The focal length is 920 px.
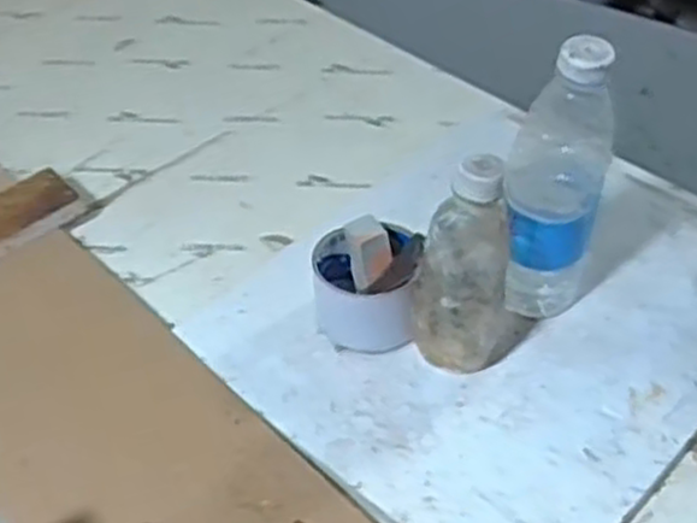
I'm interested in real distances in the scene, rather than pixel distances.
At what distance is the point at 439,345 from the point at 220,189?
0.953 ft

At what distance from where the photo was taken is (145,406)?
2.105ft

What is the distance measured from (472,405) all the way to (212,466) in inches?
7.00

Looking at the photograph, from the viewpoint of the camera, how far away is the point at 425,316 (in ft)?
1.964

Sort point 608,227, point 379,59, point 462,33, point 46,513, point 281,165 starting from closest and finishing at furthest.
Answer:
point 46,513
point 608,227
point 281,165
point 379,59
point 462,33

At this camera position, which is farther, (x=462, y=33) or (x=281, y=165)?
(x=462, y=33)

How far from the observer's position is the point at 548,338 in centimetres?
65.2

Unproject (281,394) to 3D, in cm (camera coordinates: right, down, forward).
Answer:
(-4.6, 9.1, 62.9)

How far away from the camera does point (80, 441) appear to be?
2.046 feet

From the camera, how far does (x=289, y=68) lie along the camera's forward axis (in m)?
0.932

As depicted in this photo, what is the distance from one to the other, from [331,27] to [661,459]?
0.599 metres

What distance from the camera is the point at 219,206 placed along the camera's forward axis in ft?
2.610

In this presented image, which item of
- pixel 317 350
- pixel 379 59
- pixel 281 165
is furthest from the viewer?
pixel 379 59

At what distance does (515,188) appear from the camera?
1.942 feet

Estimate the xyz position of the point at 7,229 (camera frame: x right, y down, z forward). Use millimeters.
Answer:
(-276, -26, 751)

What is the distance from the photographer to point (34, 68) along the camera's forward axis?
95.8 centimetres

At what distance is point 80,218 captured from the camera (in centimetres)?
79.0

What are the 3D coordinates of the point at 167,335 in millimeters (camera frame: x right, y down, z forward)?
(-134, 55, 684)

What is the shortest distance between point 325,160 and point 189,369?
0.254 m

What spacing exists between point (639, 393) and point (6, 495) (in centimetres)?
42.1

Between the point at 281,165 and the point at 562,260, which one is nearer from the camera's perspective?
the point at 562,260

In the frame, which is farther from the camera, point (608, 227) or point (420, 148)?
point (420, 148)
